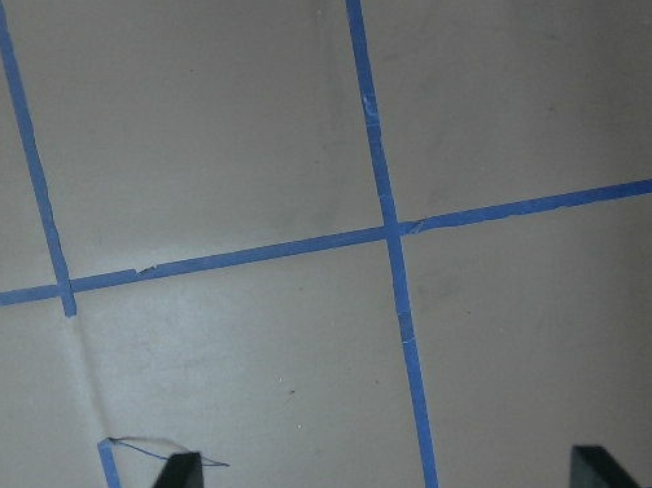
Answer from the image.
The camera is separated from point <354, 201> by forty-three centimetres.
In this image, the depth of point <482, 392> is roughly forty-six centimetres.
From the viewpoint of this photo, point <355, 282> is forty-four centimetres away.
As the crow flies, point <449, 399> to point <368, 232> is fourteen centimetres.
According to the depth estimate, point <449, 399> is forty-six centimetres from the camera.
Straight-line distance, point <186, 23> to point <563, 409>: forty centimetres.
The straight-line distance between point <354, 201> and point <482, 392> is eighteen centimetres.
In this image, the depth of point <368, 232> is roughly forty-four centimetres.
